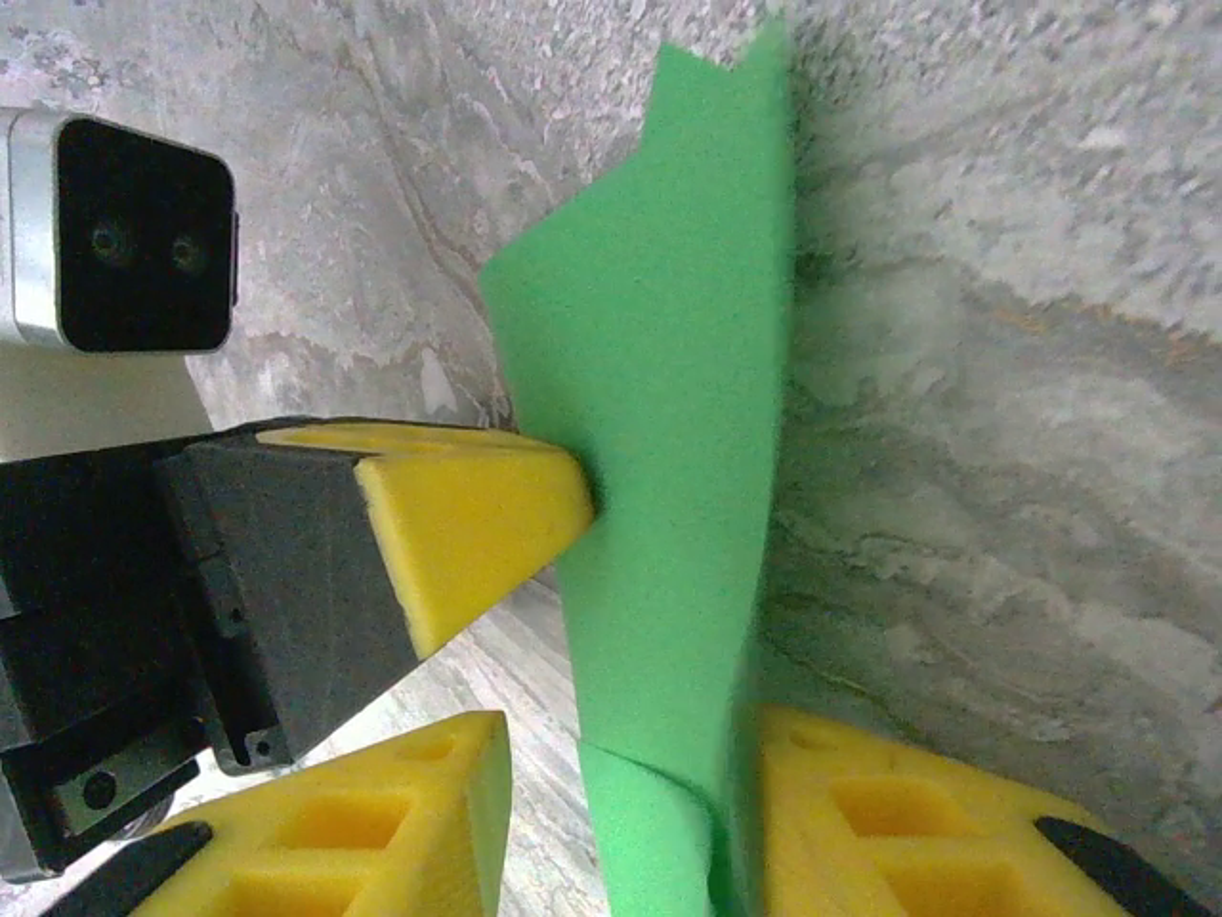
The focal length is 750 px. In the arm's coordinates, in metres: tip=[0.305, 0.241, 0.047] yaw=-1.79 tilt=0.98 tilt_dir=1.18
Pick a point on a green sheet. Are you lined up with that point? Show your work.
Green sheet: at (638, 310)
Going straight down, the gripper lands at: (794, 660)
Error right in the image ~ -0.031 m
Error up in the image ~ 0.050 m
Image right, in the arm's axes = (cos(yaw), sin(yaw)) = (cos(-1.79), sin(-1.79)) = (-0.217, -0.976)
Image up, in the arm's axes = (-sin(yaw), cos(yaw)) = (0.976, -0.217)
Move = error right * image right + error up * image up = -0.031 * (-0.217, -0.976) + 0.050 * (0.976, -0.217) = (0.056, 0.019) m
Target = tip + move = (0.305, 0.241) + (0.056, 0.019) = (0.361, 0.260) m
Distance to move = sqrt(0.056**2 + 0.019**2) = 0.059 m
Lined up (within 0.02 m)? 0.059 >= 0.02, so no
